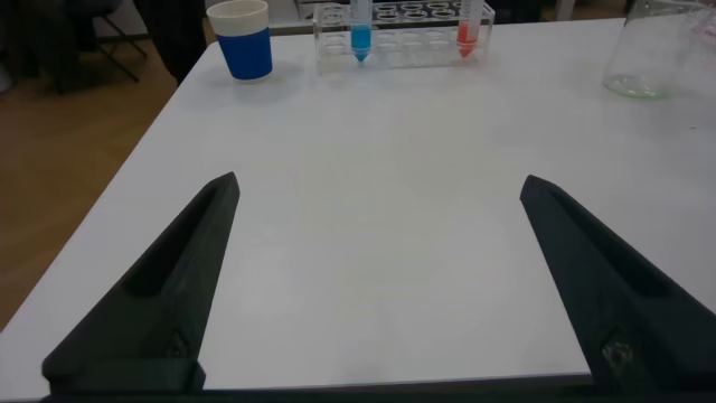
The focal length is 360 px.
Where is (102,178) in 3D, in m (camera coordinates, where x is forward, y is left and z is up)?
(1.519, 1.055, 0.091)

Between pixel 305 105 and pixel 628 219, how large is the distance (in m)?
0.350

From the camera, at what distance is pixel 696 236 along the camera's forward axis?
0.279m

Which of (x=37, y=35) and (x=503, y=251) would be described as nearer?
(x=503, y=251)

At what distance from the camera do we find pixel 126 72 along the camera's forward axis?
2154 mm

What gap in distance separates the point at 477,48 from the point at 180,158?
43.8 cm

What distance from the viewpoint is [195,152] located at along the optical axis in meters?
0.388

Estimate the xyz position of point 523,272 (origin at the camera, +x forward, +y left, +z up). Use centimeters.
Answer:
(26.2, -12.5, -5.3)

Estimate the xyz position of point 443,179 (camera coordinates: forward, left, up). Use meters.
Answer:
(0.339, -0.087, 0.019)

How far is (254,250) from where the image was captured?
287 millimetres

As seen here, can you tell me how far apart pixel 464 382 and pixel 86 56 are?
323.8 centimetres

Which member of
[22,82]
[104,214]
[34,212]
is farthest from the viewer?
[22,82]

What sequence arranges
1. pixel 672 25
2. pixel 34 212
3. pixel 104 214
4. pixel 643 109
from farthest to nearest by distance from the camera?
pixel 34 212
pixel 643 109
pixel 672 25
pixel 104 214

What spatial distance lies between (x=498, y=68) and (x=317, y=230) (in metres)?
0.375

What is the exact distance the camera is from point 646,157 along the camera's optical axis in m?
0.351

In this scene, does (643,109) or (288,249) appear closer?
(288,249)

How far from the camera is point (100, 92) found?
2114 mm

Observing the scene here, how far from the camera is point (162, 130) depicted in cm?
42.3

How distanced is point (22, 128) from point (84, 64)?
31.75 inches

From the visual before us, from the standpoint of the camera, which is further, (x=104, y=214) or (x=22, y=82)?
(x=22, y=82)

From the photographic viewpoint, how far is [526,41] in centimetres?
57.0

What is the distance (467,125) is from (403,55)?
0.579 feet

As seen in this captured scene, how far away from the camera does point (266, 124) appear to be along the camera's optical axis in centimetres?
42.2
